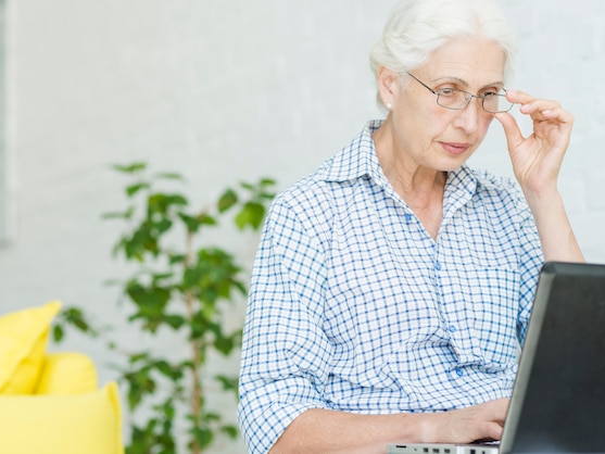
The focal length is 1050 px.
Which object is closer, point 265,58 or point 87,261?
point 265,58

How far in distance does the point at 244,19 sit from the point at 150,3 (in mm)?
611

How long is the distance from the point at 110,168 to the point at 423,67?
7.94 feet

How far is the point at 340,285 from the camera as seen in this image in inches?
68.8

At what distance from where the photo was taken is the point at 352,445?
150 centimetres

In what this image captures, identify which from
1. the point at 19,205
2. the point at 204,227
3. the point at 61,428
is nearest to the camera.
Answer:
the point at 61,428

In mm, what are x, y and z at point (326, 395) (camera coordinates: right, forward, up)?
(40, 1749, -280)

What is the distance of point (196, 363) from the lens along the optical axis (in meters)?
3.02

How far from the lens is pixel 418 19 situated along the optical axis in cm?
178

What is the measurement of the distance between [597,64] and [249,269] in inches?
53.8

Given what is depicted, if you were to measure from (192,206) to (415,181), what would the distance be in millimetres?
1760

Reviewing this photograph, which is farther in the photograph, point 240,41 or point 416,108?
point 240,41

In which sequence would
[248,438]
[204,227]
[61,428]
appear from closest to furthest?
[248,438] < [61,428] < [204,227]

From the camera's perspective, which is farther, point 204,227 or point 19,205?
point 19,205

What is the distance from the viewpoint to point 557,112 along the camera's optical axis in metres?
1.83

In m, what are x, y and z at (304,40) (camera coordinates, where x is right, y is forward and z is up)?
(0.01, 3.13, 0.55)

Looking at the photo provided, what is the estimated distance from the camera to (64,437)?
80.0 inches

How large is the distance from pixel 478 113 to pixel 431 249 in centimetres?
25

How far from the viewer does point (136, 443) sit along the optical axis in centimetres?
304

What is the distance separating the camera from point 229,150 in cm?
342

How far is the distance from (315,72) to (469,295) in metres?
1.41

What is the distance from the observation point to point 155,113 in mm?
3774

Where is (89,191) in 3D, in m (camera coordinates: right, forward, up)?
(-0.84, 4.13, 0.14)
